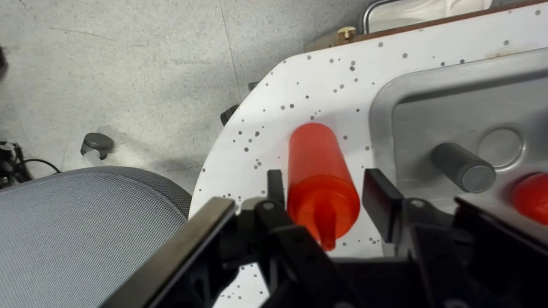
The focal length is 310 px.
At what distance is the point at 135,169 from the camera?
0.383 meters

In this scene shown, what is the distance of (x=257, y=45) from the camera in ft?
2.377

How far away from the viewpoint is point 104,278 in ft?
1.259

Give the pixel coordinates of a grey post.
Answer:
(465, 168)

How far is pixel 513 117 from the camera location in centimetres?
27.2

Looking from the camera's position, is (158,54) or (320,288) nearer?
(320,288)

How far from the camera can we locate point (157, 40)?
0.734 meters

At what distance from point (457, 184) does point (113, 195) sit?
34.4cm

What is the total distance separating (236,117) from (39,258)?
34.1 cm

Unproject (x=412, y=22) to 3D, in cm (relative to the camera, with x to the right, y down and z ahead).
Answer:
(13.5, -12.8, 30.4)

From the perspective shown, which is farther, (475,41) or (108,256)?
(108,256)

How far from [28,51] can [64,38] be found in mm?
103

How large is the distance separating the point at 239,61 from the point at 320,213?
2.152 feet

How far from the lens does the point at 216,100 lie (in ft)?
2.526

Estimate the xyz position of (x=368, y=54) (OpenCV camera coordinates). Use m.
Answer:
(0.061, -0.064, 0.201)

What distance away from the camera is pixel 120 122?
0.801 m

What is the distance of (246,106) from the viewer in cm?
21.7
